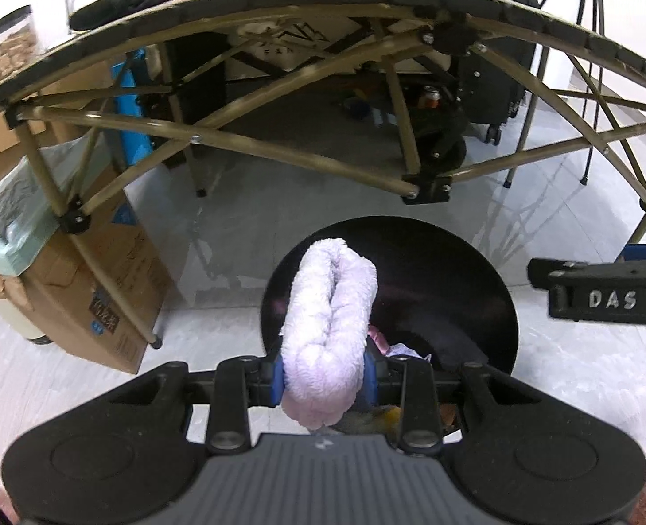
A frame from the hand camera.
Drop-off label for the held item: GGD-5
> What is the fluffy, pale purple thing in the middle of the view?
A folded plush cloth
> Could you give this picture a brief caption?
Gripper holding fluffy cloth over round container
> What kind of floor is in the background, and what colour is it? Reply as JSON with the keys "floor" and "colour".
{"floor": "shiny tile", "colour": "pale grey-white"}
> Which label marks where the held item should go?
The held item should go to GGD-5.
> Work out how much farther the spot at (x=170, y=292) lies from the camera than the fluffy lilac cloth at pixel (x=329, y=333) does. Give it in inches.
19.1 inches
